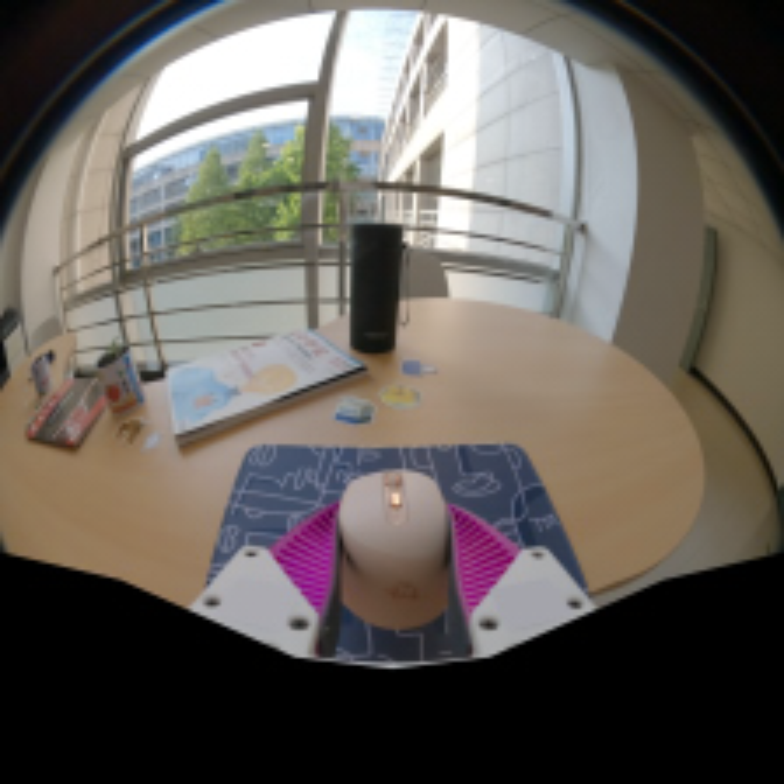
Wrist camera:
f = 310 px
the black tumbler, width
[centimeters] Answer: 7.2 centimetres
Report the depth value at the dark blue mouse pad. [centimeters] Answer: 26.4 centimetres
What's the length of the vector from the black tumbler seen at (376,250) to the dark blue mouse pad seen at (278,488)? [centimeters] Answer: 35.1 centimetres
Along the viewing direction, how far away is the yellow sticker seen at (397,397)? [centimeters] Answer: 40.9 centimetres
